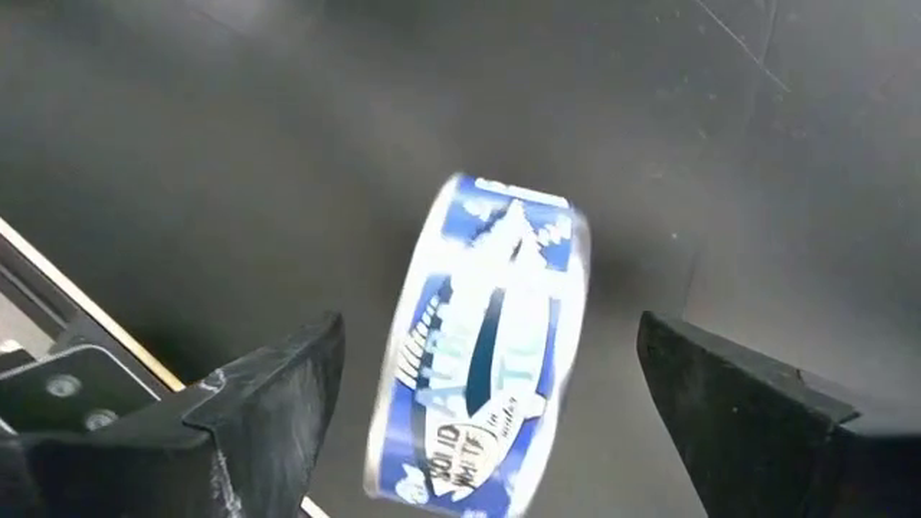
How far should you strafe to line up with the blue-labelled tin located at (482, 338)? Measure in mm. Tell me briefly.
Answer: My estimate is 6 mm to the left.
